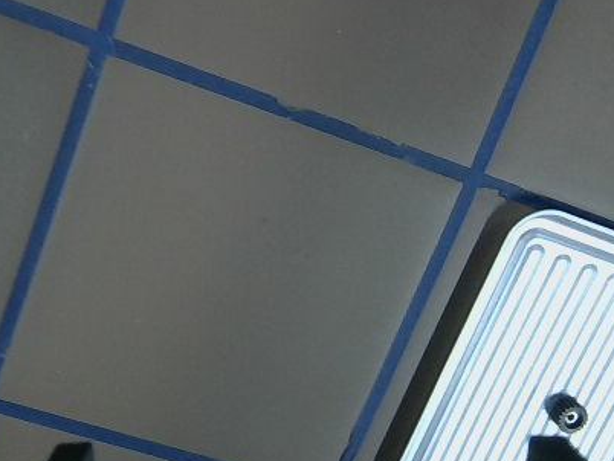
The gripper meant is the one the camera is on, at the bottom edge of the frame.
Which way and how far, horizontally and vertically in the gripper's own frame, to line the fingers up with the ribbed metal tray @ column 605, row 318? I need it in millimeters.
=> In gripper coordinates, pointing the fingers straight at the ribbed metal tray @ column 605, row 318 calls for a shift of 220 mm right and 54 mm down.
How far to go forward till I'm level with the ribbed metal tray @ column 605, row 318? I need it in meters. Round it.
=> Projected onto the approach axis, the distance from the fingertips to the ribbed metal tray @ column 605, row 318 comes to 0.31 m.
